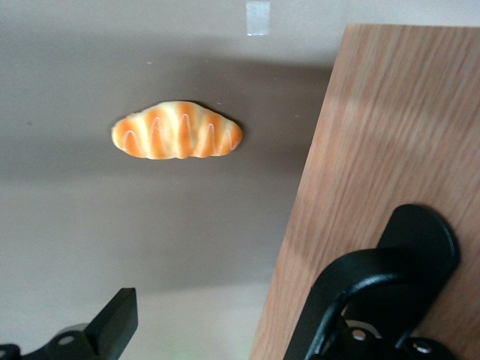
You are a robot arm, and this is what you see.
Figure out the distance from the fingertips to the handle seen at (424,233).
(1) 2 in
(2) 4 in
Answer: 2
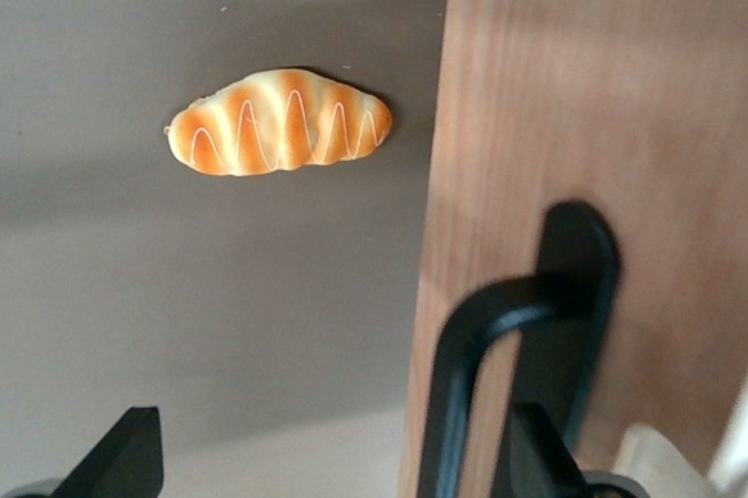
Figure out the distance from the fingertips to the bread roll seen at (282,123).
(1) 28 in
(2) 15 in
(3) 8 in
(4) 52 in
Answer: 3
